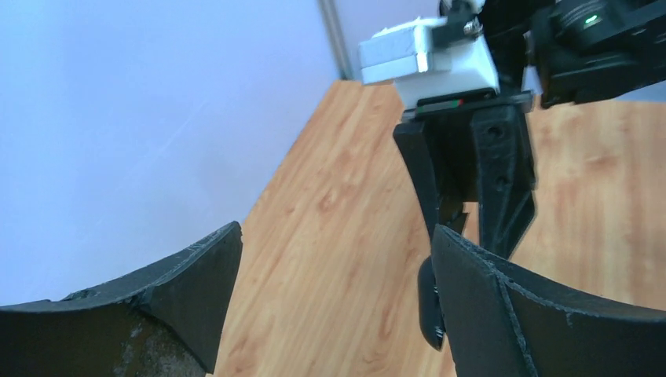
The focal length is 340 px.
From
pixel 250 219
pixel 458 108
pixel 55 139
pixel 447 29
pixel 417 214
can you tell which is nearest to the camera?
pixel 447 29

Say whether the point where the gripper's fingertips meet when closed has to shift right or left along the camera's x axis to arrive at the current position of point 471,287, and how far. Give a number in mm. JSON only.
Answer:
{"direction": "right", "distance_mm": 42}

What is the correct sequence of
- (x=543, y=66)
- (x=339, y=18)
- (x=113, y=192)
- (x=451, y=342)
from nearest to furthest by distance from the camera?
(x=451, y=342), (x=543, y=66), (x=113, y=192), (x=339, y=18)

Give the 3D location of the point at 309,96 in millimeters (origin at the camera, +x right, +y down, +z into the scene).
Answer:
(-72, -228, 809)

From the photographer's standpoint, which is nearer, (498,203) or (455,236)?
(455,236)

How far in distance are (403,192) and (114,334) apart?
59.3 cm

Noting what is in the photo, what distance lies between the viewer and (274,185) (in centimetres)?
72.7

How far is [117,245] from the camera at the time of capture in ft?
1.554

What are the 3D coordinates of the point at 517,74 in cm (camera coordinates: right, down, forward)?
(12.6, -8.3, 23.9)

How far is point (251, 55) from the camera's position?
0.626 m

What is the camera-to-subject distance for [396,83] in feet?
0.714

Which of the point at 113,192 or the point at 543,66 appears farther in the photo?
the point at 113,192

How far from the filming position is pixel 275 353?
0.520 m

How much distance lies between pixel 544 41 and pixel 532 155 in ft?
0.264

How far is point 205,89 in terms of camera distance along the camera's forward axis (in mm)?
553

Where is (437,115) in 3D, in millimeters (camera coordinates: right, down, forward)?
(61, -47, 208)

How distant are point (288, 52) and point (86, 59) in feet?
1.292

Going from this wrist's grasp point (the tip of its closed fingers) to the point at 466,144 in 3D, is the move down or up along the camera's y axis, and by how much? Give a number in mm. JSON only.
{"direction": "up", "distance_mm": 48}

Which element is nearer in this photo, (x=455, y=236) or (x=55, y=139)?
(x=455, y=236)

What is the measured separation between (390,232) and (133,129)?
423 millimetres

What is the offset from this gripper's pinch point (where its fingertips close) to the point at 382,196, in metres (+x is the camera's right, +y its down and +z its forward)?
(0.082, -0.008, 0.491)

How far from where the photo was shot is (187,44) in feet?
1.664

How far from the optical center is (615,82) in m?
0.227

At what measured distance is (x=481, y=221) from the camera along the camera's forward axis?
0.212 m

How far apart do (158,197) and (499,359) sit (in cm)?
53.5

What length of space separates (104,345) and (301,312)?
0.515 meters

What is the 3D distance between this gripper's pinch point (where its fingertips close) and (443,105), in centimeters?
11.2
